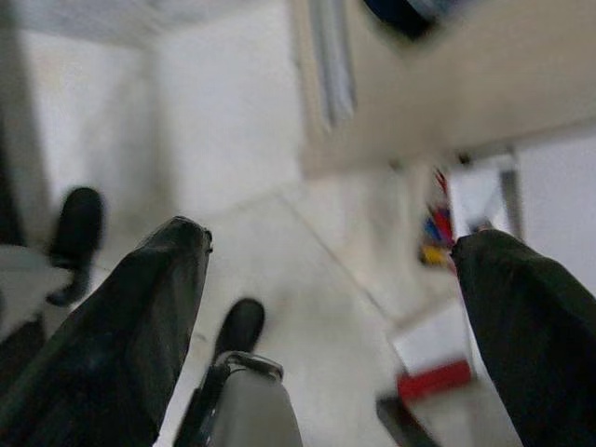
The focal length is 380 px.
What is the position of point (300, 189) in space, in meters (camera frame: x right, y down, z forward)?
(0.004, -0.056, 0.652)

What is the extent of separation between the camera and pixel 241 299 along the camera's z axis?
651mm

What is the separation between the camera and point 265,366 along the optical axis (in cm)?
38.3

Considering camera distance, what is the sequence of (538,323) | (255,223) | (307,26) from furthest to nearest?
1. (255,223)
2. (307,26)
3. (538,323)

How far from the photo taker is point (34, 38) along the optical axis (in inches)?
22.03

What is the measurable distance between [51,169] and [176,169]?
0.627 feet

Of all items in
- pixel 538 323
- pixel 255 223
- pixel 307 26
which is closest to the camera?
pixel 538 323

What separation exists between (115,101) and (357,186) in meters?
0.422

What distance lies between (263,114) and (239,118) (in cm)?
4.0

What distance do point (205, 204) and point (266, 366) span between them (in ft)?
1.095

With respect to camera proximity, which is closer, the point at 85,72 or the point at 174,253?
the point at 174,253

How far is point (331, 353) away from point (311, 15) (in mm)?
544

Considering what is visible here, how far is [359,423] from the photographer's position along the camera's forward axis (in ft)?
2.248

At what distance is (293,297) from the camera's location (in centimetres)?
66.1

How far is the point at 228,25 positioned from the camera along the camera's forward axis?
0.608m

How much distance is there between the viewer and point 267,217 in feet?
2.129

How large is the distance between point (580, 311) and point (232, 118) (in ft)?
2.028

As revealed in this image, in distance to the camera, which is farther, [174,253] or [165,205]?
[165,205]

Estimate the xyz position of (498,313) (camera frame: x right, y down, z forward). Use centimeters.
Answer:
(4.3, 1.9, 8.0)

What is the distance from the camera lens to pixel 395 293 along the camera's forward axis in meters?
0.688

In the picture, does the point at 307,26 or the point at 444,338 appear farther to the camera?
the point at 444,338

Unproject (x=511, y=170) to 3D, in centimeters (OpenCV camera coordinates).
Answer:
(27.3, -6.6, 48.0)

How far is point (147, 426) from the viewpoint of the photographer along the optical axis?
68mm
